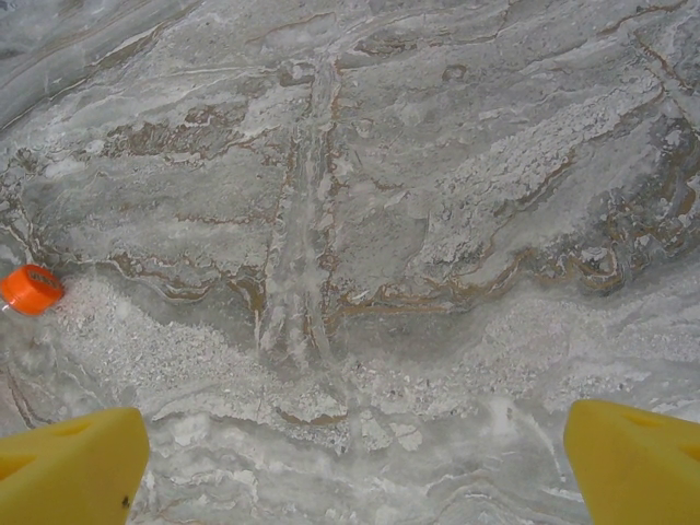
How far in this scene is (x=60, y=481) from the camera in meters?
0.07

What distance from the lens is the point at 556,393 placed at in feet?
0.65

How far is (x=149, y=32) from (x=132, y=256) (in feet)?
0.62

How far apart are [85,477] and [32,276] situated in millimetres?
254

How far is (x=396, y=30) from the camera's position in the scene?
0.27 metres

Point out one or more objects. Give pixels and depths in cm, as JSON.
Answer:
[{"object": "orange cap", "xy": [32, 289], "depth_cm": 26.6}]

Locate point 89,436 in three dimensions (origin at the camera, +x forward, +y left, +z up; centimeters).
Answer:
(7.7, 4.8, -3.2)

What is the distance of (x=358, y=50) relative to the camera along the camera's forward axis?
278mm

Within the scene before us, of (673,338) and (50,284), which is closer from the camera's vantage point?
(673,338)

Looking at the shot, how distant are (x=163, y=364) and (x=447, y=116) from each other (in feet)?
0.74

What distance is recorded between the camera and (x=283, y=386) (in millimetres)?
235

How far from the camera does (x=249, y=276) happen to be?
0.26 metres

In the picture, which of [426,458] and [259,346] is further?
[259,346]

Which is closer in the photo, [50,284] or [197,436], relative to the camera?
[197,436]

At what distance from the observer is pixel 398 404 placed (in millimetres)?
216

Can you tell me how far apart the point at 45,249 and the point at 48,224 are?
0.02m

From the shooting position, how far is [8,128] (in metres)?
0.36

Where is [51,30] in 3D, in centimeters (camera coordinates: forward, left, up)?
(37.5, 26.5, 20.6)
